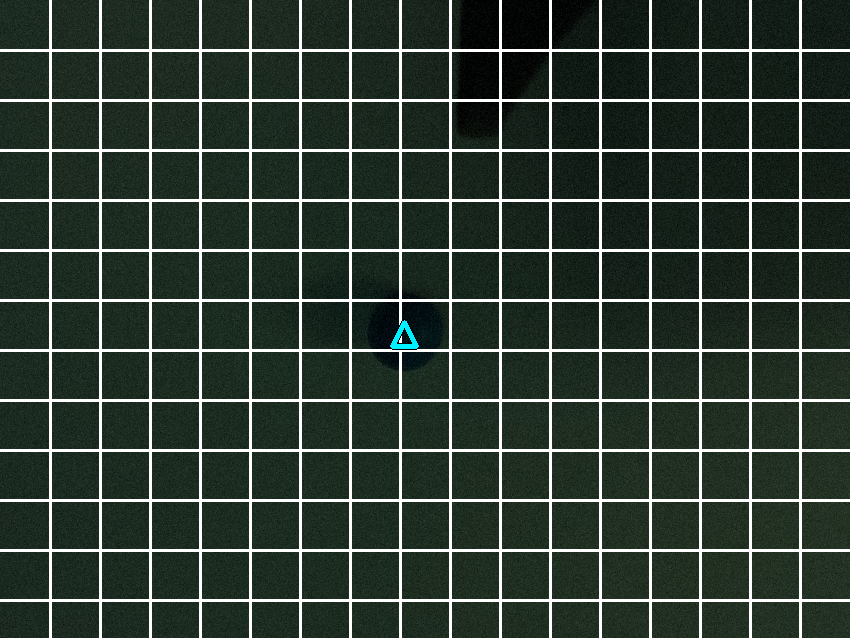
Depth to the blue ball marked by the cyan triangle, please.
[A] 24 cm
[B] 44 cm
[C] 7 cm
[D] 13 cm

B

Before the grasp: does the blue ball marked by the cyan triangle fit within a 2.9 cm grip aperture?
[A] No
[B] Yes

A

